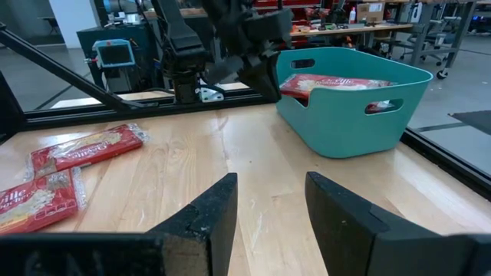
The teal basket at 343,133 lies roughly two hundred seventy-eight millimetres from the fingertips.
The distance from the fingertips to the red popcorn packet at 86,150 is four hundred eleven millimetres.
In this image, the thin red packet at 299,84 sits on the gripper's right.
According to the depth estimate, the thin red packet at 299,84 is four hundred forty-eight millimetres from the camera.
